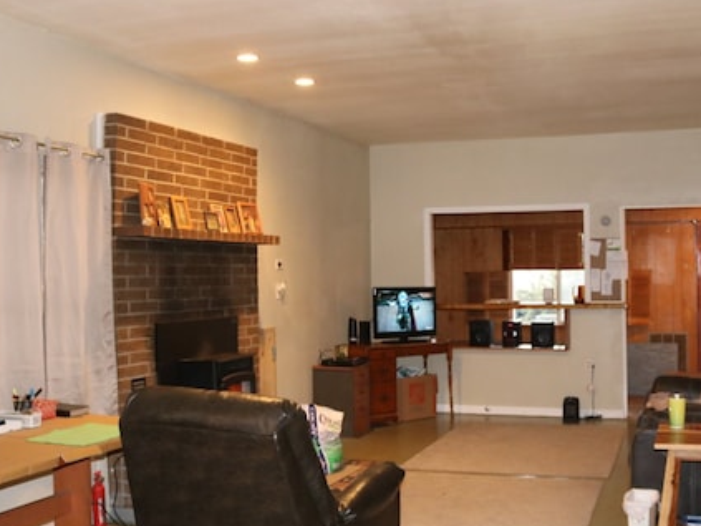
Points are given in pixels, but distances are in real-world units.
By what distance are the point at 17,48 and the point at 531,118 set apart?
432 cm

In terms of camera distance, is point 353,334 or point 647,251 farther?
point 647,251

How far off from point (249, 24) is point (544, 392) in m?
5.25

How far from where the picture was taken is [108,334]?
16.8ft

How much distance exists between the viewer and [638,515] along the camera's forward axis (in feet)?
14.1

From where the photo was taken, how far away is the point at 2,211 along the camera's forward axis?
176 inches

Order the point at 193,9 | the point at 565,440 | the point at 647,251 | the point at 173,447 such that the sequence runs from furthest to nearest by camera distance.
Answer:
1. the point at 647,251
2. the point at 565,440
3. the point at 193,9
4. the point at 173,447

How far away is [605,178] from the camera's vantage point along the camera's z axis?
27.6 feet

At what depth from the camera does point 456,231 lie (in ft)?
32.3

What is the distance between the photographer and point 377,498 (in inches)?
133

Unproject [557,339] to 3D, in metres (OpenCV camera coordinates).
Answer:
(2.14, 0.79, 9.14)

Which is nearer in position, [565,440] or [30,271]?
[30,271]

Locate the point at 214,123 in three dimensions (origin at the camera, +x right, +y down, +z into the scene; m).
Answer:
(-0.96, -0.99, 6.44)

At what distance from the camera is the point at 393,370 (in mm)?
8196

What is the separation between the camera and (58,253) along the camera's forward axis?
190 inches

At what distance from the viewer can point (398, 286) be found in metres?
9.16

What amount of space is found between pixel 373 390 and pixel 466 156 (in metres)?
2.55

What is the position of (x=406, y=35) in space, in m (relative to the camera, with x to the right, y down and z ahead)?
(0.31, -1.26, 4.94)

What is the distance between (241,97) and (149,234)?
1861 millimetres

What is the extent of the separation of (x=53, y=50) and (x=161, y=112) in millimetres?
990

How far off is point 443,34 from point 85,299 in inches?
96.0

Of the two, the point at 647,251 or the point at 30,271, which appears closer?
the point at 30,271

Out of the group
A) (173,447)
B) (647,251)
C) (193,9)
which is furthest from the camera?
(647,251)
